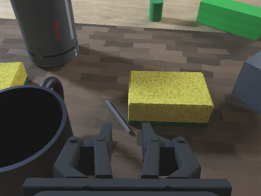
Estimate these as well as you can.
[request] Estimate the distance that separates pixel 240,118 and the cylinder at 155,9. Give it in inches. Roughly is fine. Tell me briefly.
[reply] Roughly 10 in.
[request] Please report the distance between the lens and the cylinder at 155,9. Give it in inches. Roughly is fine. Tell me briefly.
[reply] Roughly 16 in.
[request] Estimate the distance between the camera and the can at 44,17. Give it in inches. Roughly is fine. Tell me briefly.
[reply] Depth: 11 in.
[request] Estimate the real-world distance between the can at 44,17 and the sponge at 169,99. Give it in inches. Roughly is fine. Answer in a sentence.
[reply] They're about 7 in apart.
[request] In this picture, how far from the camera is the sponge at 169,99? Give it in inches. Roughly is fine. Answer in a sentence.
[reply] Its depth is about 9 in.
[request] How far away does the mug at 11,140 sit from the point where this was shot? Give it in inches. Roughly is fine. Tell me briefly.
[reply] 9 in.
